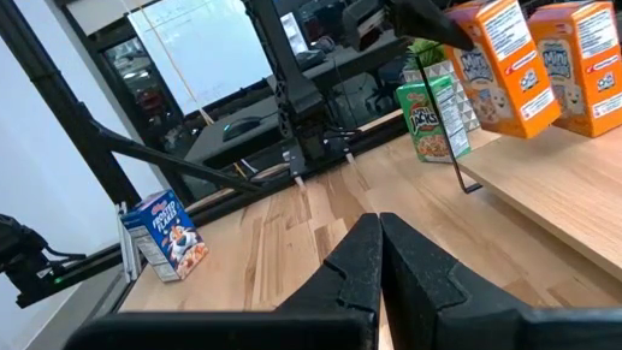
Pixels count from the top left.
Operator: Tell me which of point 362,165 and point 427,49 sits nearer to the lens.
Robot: point 427,49
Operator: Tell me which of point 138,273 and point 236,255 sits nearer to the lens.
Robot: point 236,255
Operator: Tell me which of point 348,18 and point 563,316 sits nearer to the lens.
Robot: point 563,316
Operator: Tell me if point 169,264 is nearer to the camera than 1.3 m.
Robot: yep
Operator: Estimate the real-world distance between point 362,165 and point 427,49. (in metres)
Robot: 0.231 m
